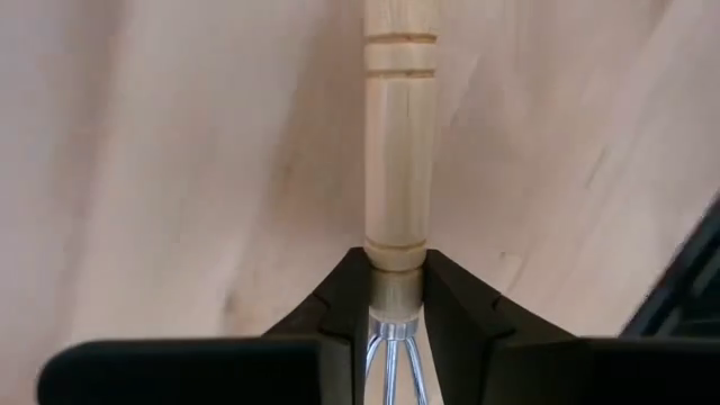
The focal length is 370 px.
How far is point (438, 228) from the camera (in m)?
0.12
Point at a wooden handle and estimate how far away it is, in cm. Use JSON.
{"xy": [401, 20], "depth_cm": 8.1}
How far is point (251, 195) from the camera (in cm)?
11.1
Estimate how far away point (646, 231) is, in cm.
13.1
